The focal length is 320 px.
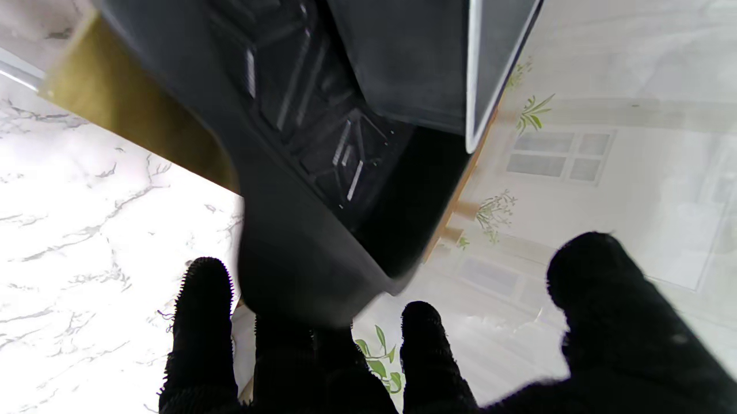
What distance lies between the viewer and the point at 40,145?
216mm

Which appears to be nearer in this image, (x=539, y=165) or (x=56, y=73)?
(x=56, y=73)

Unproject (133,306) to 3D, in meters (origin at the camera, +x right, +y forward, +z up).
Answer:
(-0.231, 0.318, -0.097)

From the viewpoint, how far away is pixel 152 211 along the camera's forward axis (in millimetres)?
301

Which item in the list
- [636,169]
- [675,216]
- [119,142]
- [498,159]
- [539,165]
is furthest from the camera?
[498,159]

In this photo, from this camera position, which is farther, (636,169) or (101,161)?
(636,169)

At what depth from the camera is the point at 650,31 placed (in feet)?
1.66

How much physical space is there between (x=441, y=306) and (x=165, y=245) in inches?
17.57

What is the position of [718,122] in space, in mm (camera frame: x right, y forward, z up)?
(495, 425, 123)

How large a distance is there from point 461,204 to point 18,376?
633 millimetres

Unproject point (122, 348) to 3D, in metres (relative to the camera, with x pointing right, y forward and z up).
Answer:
(-0.247, 0.323, -0.143)

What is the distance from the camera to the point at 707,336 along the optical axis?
1.221 feet

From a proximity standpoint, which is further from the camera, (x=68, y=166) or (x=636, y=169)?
(x=636, y=169)

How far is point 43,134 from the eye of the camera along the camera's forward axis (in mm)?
215

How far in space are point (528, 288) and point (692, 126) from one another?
32.4 centimetres

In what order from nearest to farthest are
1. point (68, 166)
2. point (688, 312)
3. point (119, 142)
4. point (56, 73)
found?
point (56, 73) → point (68, 166) → point (119, 142) → point (688, 312)

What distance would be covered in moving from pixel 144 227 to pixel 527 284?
1.717 ft

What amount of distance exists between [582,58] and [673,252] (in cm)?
36.0

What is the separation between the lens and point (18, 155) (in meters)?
0.21

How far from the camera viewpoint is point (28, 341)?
250 millimetres

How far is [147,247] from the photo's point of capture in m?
0.31

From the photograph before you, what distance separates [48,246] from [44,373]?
0.401 ft

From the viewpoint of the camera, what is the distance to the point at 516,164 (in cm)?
58.8
